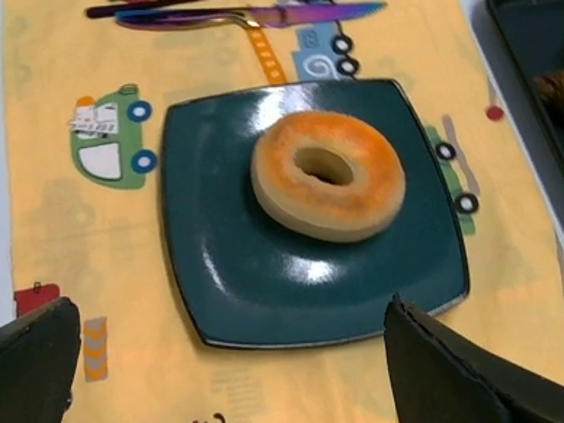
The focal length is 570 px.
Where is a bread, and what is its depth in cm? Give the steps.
Location: (327, 175)
Edge pixels: (250, 167), (405, 185)
Span in pixels = √((405 − 250)² + (185 − 167)²) = 156 px
Actual span ≈ 9.6 cm
Depth = focal length × actual span ÷ span in pixels = 570 × 9.6 ÷ 156 = 35.1 cm
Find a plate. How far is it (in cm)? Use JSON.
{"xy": [227, 256], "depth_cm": 35.4}
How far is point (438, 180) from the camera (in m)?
0.38
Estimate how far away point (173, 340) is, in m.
0.35
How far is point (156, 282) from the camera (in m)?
0.36
